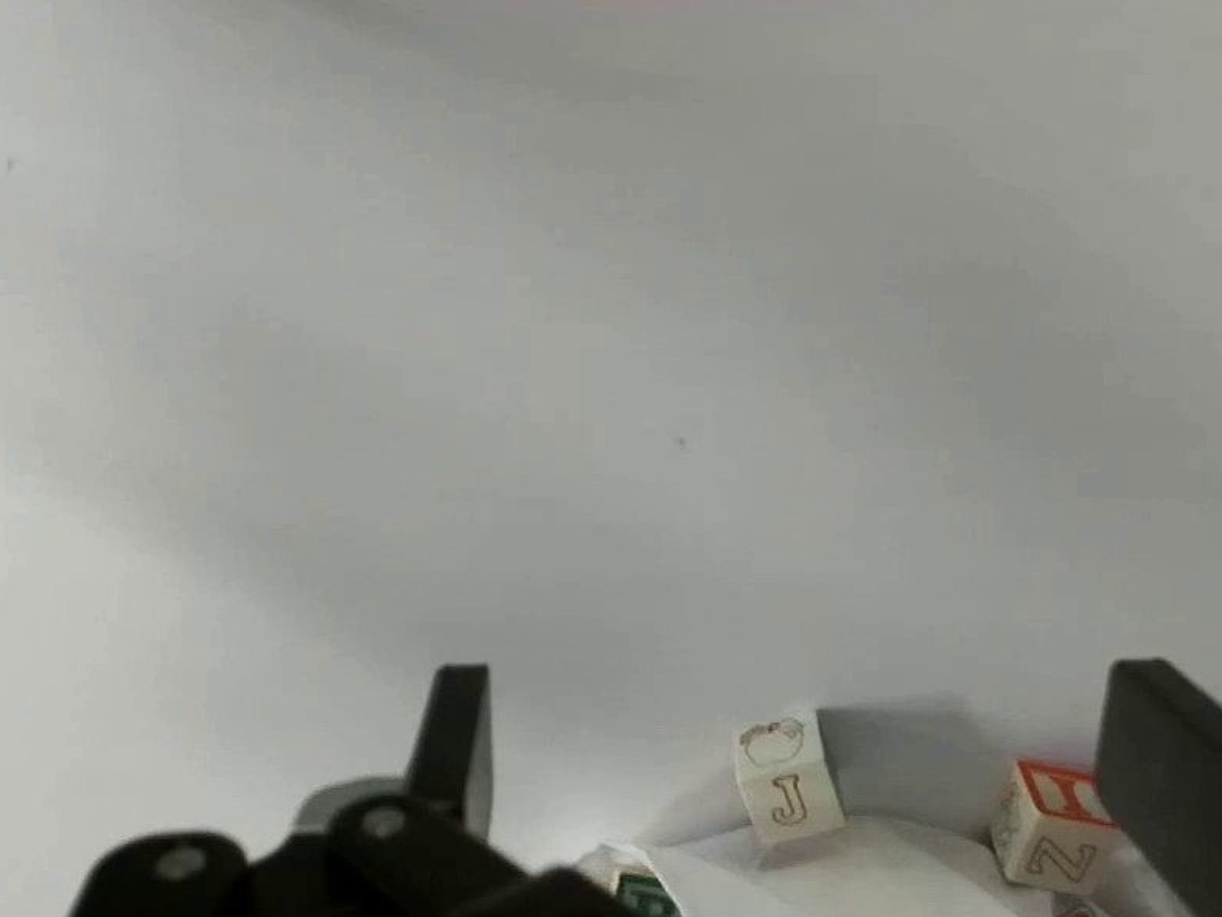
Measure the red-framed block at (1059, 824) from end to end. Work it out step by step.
Real span ≈ 4.3 cm
Edges: (1039, 888), (1077, 768)
Span in the image = sqrt((1077 - 1039)^2 + (888 - 768)^2) = 126 px
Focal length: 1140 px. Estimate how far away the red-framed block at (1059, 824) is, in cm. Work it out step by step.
Depth = focal length * real span / span in the image = 1140 * 4.3 / 126 = 38.9 cm
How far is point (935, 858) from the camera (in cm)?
38.8
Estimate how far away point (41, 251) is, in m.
0.355
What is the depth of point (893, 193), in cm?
32.4
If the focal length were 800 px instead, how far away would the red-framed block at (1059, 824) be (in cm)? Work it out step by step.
Depth = focal length * real span / span in the image = 800 * 4.3 / 126 = 27.3 cm
